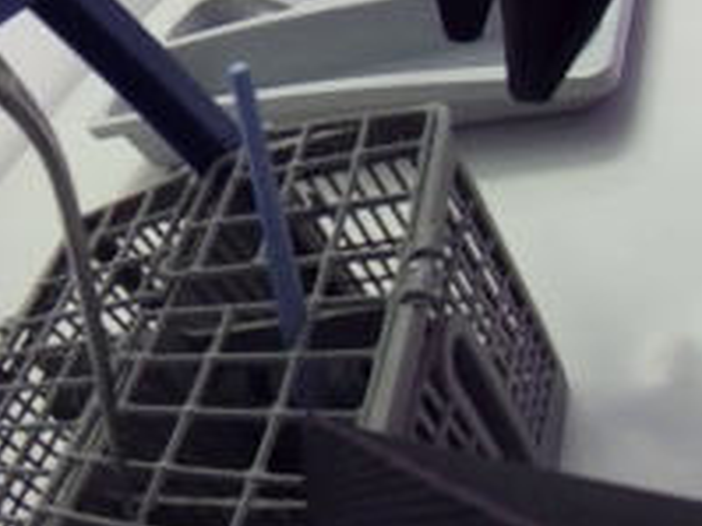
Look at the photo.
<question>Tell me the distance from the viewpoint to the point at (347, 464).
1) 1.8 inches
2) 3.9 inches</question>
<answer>2)</answer>
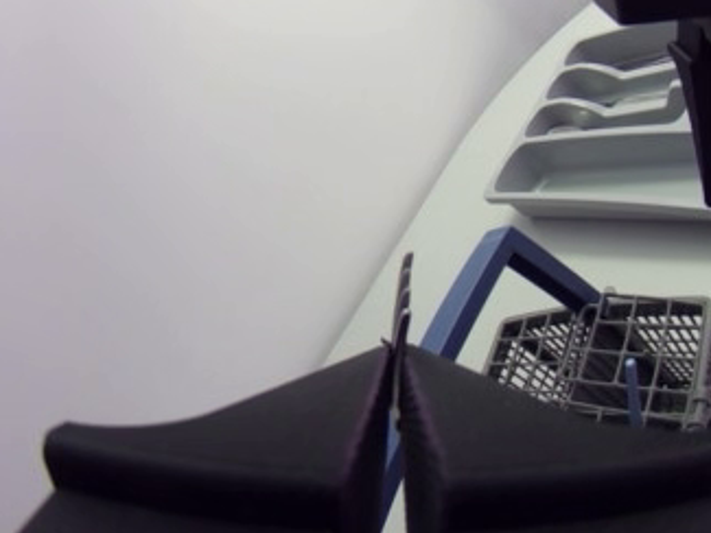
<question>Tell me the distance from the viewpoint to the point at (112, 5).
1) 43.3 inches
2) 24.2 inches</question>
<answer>2)</answer>
